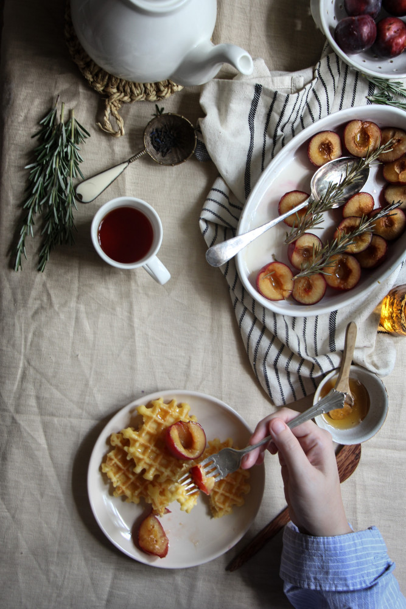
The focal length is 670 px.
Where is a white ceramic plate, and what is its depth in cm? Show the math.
Position in the image: (178, 523)
Edge pixels: (141, 561), (223, 402)
Size in pixels = sqrt((223 - 141)^2 + (561 - 402)^2) = 179 px
True size: about 20.4 cm
Depth = focal length * true size / size in pixels = 670 * 20.4 / 179 = 76.4 cm
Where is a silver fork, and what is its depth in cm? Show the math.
Position in the image: (236, 455)
Edge pixels: (182, 485), (346, 393)
Size in pixels = sqrt((346 - 182)^2 + (485 - 393)^2) = 188 px
True size: about 20.7 cm
Depth = focal length * true size / size in pixels = 670 * 20.7 / 188 = 73.8 cm
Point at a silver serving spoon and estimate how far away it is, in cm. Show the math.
Position in the image: (316, 194)
Edge pixels: (208, 261), (367, 165)
Size in pixels = sqrt((367 - 208)^2 + (261 - 165)^2) = 186 px
True size: about 21.3 cm
Depth = focal length * true size / size in pixels = 670 * 21.3 / 186 = 76.7 cm
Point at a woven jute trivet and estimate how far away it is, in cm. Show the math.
Position in the image: (113, 83)
Edge pixels: (64, 33), (157, 101)
Size in pixels = sqrt((157 - 64)^2 + (101 - 33)^2) = 115 px
True size: about 12.9 cm
Depth = focal length * true size / size in pixels = 670 * 12.9 / 115 = 75.2 cm
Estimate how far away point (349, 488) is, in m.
0.81
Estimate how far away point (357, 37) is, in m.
0.74
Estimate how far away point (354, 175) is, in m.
0.76
